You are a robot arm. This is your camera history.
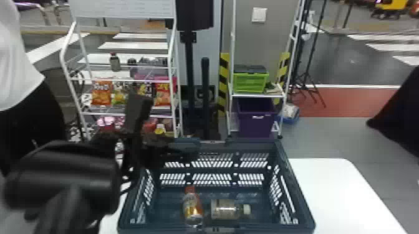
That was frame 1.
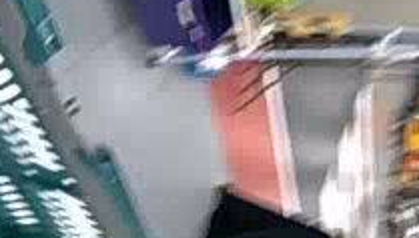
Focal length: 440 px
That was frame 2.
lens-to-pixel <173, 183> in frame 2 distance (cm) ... 232
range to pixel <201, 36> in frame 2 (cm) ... 175
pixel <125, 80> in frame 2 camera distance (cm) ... 193
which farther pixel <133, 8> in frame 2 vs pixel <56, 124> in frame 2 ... pixel <133, 8> in frame 2
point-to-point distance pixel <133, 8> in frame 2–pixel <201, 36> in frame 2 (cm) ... 42
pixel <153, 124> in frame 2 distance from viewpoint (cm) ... 213
